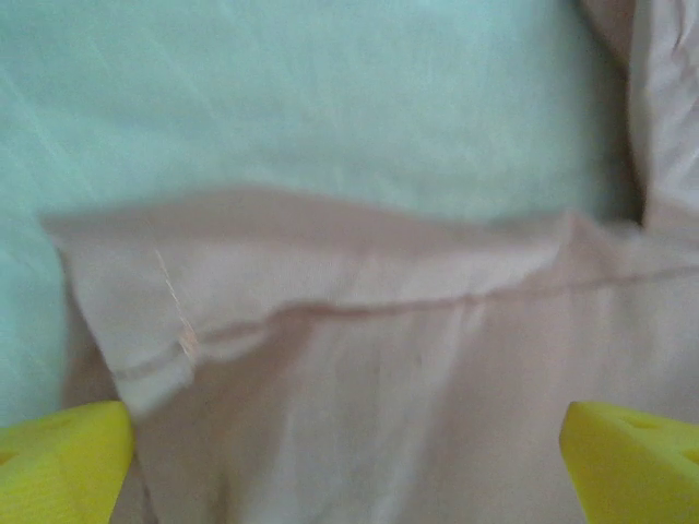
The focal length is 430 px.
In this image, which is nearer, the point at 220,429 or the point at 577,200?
the point at 220,429

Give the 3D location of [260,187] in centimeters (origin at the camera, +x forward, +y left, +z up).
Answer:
(11.9, 2.3, 2.1)

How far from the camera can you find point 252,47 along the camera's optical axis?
11.9 centimetres

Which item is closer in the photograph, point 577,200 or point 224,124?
point 224,124

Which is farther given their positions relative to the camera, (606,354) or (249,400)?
(606,354)

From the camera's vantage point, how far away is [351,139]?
12.8 cm

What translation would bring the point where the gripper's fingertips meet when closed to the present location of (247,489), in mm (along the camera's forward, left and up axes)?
(11, 24, -20)

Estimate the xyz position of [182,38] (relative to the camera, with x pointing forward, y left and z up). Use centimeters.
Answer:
(11.2, 4.2, 5.9)

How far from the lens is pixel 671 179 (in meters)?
0.161

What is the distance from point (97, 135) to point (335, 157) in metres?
0.062

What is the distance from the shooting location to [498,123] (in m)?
0.146

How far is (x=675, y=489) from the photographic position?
0.064 metres

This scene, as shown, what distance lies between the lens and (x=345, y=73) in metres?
0.128

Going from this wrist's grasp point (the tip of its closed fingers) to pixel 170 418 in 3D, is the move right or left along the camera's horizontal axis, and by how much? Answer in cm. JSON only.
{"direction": "left", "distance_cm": 4.2}

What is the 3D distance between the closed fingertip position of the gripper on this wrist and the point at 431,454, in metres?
0.053

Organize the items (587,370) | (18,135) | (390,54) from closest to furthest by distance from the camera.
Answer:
1. (18,135)
2. (390,54)
3. (587,370)

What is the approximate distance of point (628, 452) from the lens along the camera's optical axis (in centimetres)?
7.3

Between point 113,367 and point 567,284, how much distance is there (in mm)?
145

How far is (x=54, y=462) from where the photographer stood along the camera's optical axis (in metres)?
0.070

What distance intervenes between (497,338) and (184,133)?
0.377ft

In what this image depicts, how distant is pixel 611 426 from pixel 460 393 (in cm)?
6.1

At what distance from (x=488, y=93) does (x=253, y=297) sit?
0.105m

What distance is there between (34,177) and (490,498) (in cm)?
16.2

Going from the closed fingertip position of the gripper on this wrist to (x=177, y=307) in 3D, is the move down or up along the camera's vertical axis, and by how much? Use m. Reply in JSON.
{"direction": "up", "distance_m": 0.025}

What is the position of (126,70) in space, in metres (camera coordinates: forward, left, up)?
(0.108, 0.055, 0.049)

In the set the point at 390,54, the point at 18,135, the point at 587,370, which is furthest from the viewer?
the point at 587,370

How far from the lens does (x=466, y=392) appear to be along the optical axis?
13.7 cm
